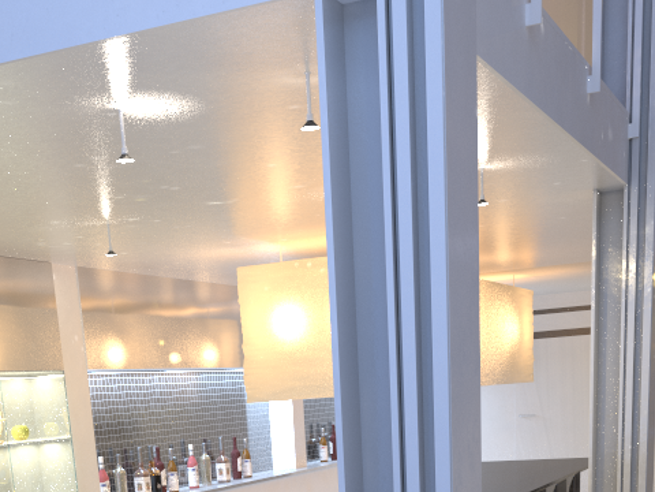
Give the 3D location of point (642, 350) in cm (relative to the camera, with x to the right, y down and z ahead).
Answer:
(85, 27, 325)

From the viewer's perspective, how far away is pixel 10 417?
362 cm

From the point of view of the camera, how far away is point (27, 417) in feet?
12.1

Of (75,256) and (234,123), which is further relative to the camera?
(75,256)

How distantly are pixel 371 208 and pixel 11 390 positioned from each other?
2.31 meters

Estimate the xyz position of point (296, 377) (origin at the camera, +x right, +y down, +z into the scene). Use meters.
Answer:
(-0.10, 0.39, 3.80)

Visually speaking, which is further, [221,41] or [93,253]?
[93,253]

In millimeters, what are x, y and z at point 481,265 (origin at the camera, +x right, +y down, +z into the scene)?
(642, 85, 5139)

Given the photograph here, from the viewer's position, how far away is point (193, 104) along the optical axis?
2.11m

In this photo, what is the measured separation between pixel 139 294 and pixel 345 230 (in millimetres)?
2930

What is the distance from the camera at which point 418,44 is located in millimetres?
1584

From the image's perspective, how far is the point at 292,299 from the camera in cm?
384

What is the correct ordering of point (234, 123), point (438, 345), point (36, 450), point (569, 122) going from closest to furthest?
point (438, 345)
point (234, 123)
point (569, 122)
point (36, 450)

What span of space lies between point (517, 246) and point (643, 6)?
132 centimetres

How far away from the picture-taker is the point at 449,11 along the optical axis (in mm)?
1578

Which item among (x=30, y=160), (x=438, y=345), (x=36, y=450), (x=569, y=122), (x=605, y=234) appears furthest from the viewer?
(x=36, y=450)

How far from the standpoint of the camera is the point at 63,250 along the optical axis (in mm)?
3711

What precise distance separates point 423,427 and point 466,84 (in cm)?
42

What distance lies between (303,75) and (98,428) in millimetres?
2591

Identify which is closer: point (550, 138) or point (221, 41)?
point (221, 41)

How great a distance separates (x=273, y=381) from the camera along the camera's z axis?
3.84 meters

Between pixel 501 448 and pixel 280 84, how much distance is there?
5.45 meters

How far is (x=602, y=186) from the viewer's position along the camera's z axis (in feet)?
10.8
